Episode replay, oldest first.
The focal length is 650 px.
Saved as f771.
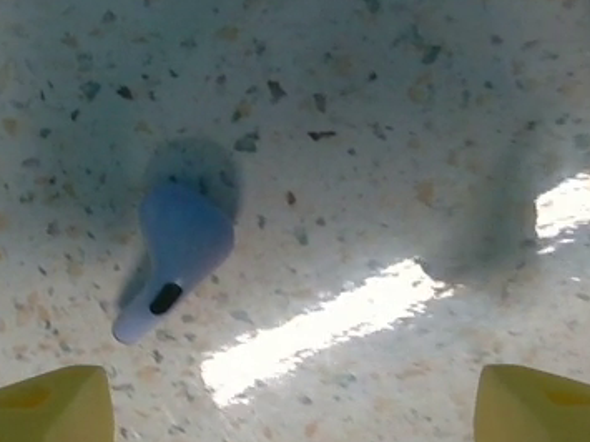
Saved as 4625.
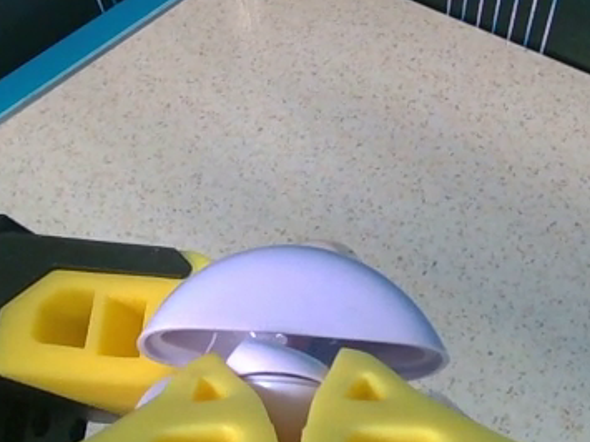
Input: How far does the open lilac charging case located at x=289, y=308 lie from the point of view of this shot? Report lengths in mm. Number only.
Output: 95
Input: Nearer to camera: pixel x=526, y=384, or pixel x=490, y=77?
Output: pixel x=526, y=384
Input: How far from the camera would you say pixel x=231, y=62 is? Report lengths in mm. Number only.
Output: 676
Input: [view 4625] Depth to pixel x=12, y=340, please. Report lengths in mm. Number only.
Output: 113
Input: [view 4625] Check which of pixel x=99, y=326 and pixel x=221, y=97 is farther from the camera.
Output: pixel x=221, y=97
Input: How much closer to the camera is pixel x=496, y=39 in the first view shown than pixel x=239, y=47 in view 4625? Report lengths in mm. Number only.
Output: 595
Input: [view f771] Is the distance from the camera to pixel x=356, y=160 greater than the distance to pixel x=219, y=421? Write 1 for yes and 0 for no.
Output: 0
